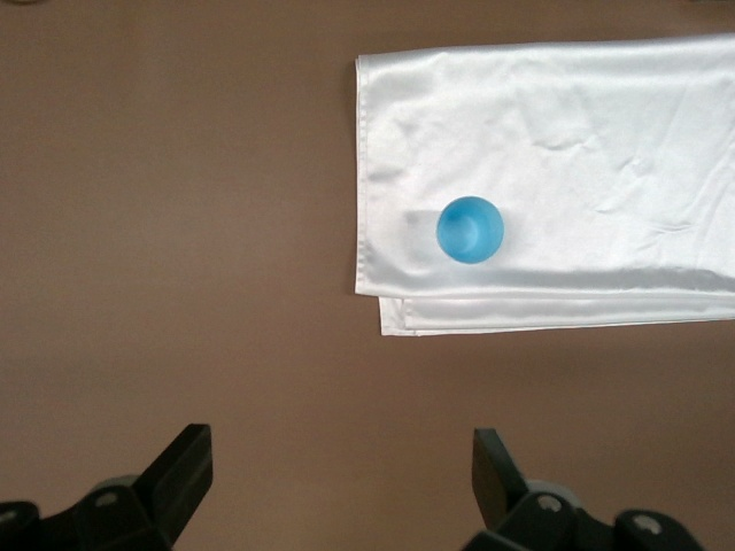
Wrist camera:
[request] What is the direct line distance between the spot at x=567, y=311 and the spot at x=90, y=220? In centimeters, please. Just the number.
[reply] 63.9
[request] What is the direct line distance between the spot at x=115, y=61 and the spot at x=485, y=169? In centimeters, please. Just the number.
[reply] 50.4
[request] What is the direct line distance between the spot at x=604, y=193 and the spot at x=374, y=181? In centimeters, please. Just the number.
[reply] 29.5
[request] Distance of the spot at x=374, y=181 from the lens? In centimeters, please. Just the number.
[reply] 57.5
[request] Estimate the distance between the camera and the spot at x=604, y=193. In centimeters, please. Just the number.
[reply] 56.7
